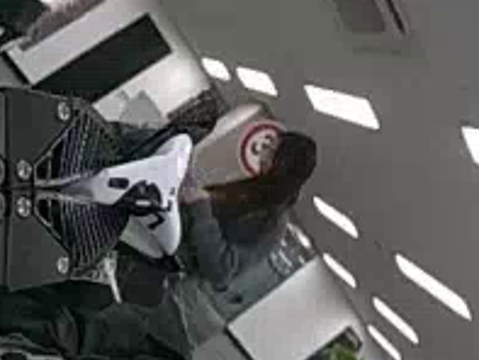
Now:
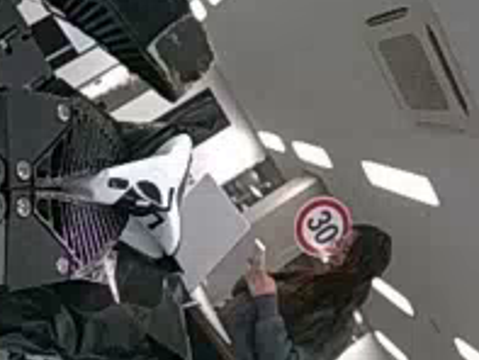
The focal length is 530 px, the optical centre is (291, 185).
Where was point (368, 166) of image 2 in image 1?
[311, 91]
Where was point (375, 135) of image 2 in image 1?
[317, 57]
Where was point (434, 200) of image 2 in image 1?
[374, 123]
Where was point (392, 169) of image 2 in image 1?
[334, 92]
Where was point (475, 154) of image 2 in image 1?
[411, 76]
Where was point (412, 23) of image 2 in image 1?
out of view
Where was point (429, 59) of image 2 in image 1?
out of view
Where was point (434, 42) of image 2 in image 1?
out of view
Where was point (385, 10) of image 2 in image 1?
out of view
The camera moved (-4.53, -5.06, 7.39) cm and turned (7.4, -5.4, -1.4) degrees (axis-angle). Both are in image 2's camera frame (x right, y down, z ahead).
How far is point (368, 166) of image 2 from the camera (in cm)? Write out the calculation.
In image 1: (311, 91)
Lens distortion: small
Without the rotation = (311, 91) rotated by (-7.4, 5.4, 1.4) degrees = (362, 161)
Parallax in x = 362 - 368 = -6 px, too small to triangulate
Estimated depth ≈ 510.7 cm
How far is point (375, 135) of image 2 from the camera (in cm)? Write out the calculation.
In image 1: (317, 57)
Lens distortion: small
Without the rotation = (317, 57) rotated by (-7.4, 5.4, 1.4) degrees = (369, 128)
Parallax in y = 128 - 135 = -7 px, too small to triangulate
Estimated depth ≈ 456.4 cm
